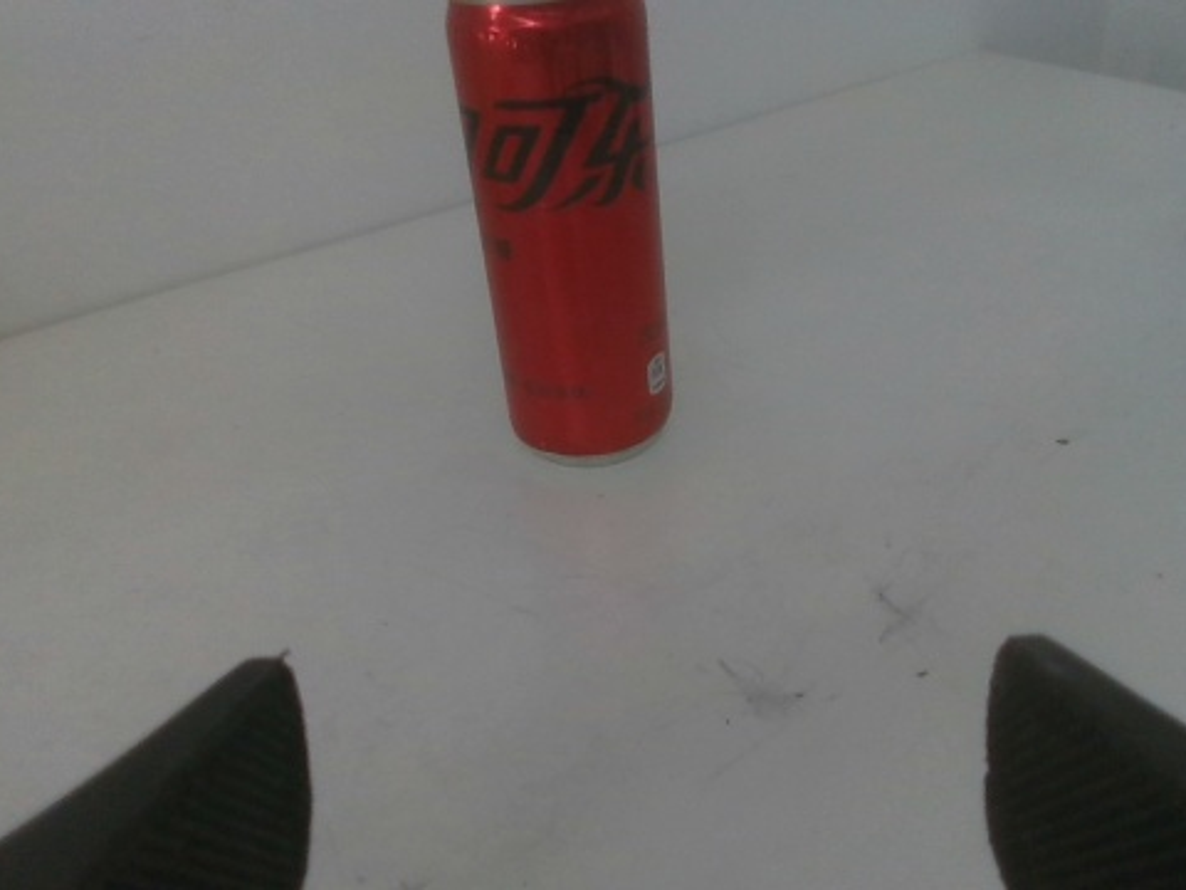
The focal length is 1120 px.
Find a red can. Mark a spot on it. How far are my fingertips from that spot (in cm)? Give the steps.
Where the fingertips would meet: pixel (641, 737), depth ≈ 11.9 cm
Red can: pixel (547, 58), depth ≈ 28.5 cm
Forward = object depth - fingertip depth = 28.5 - 11.9 = 16.6 cm
Right of the fingertips ≈ -1.9 cm
Down from the fingertips ≈ -13.0 cm
Total distance = √(forward² + right² + down²) = √(16.6² + (-1.9)² + (-13.0)²) = 21.2 cm
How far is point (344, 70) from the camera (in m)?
0.540
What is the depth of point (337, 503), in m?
0.383
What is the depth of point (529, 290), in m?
0.328
